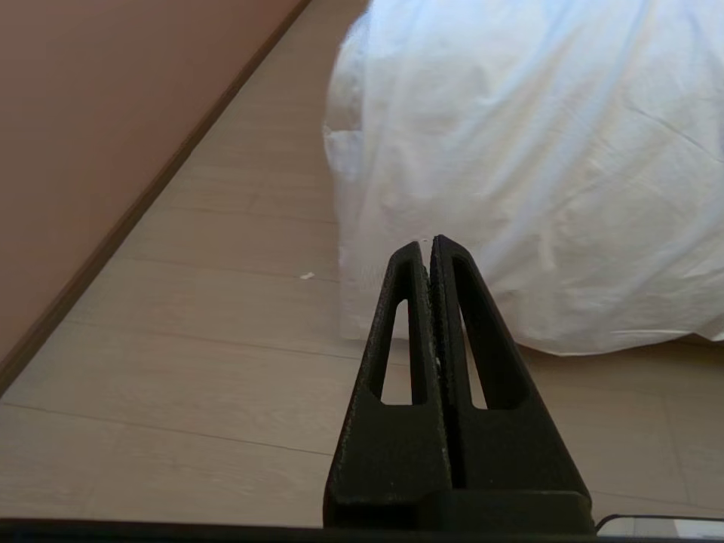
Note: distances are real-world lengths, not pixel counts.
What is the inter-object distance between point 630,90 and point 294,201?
903 mm

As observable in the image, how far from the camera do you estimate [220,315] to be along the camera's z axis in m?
1.06

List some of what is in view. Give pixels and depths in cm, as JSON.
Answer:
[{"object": "duvet", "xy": [579, 167], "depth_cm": 61.3}]

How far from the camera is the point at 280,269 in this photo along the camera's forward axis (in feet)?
3.78

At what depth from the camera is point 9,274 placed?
36.88 inches

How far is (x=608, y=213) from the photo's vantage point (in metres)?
0.62

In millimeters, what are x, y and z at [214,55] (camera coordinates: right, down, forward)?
(-462, -682, 1586)

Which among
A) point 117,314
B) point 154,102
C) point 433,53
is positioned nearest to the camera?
point 433,53

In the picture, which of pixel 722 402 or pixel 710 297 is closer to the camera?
pixel 710 297

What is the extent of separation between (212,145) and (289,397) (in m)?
0.93

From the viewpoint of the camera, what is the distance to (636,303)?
67.6 cm

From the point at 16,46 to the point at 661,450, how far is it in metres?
1.32

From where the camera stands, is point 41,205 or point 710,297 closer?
point 710,297

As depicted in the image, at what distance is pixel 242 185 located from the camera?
1.39 m

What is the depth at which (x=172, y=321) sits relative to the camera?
3.474ft

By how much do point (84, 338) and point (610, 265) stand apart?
3.252 feet

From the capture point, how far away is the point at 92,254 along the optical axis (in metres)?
1.14

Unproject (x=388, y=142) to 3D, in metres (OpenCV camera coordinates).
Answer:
(0.037, -0.173, 0.663)
